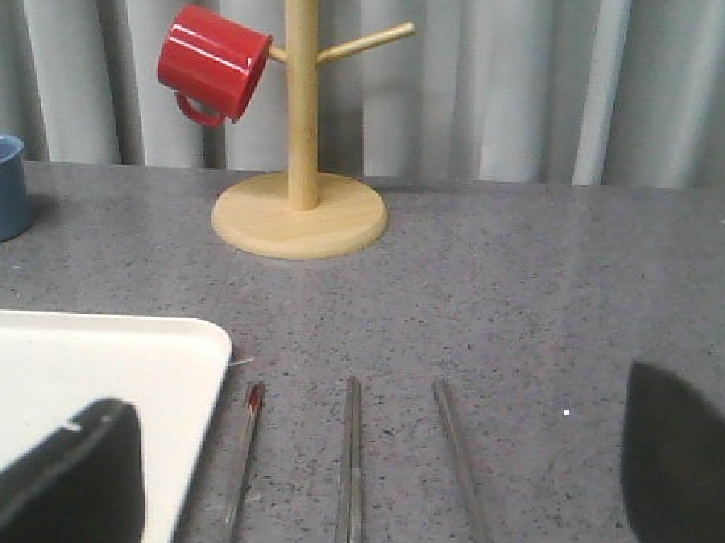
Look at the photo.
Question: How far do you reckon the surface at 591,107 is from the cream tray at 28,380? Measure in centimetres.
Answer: about 51.3 cm

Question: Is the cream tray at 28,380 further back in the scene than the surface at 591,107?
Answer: no

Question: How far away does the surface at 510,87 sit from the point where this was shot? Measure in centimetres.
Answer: about 66.9 cm

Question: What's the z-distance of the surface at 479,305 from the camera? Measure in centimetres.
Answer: about 53.7 cm

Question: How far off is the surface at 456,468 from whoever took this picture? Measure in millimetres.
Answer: about 399 mm

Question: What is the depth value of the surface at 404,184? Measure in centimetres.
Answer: about 71.0 cm

